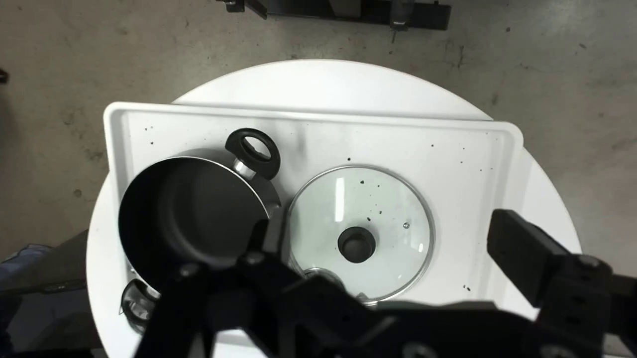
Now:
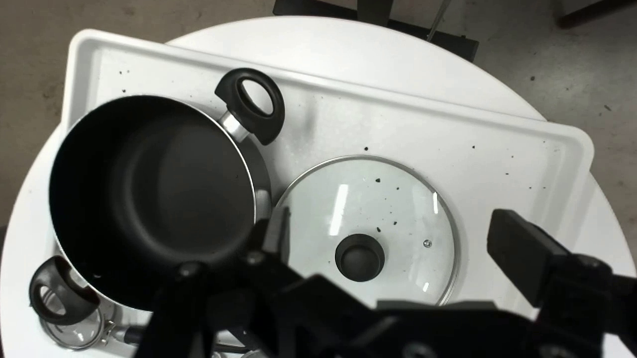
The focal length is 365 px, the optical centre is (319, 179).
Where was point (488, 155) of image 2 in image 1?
[445, 150]
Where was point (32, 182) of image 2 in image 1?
[97, 223]
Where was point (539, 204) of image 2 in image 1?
[489, 180]
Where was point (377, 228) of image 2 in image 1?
[367, 218]
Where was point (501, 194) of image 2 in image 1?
[459, 178]
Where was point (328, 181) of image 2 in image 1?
[324, 189]
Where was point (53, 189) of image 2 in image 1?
[122, 233]
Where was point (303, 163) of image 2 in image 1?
[302, 177]
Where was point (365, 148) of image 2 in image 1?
[348, 159]
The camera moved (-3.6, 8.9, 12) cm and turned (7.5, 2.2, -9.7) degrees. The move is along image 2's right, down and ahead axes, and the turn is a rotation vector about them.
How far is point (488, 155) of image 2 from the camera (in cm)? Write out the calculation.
Match in image 1: (445, 150)
Lens distortion: small
Corrected for the turn = (445, 150) rotated by (-7.5, -2.2, 9.7) degrees = (429, 218)
Disparity in y = 218 - 155 = 63 px
Pixels from centre = 218 - 179 = 39 px
Depth = (focal length * move down - pixels from centre * move ahead) / disparity = (365 * 8.9 - 39 * 12) / 63 = (3248.5 - 468) / 63 = 2780.5 / 63 = 44.1 cm
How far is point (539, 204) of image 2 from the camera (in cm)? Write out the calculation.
Match in image 1: (489, 180)
Lens distortion: small
Corrected for the turn = (489, 180) rotated by (-7.5, -2.2, 9.7) degrees = (468, 255)
Disparity in x = 468 - 539 = -71 px
Pixels from centre = 468 - 319 = 149 px
Depth = (focal length * move right - pixels from centre * move ahead) / disparity = (365 * (-3.6) - 149 * 12) / (-71) = (-1314 - 1788) / (-71) = -3102 / (-71) = 43.7 cm
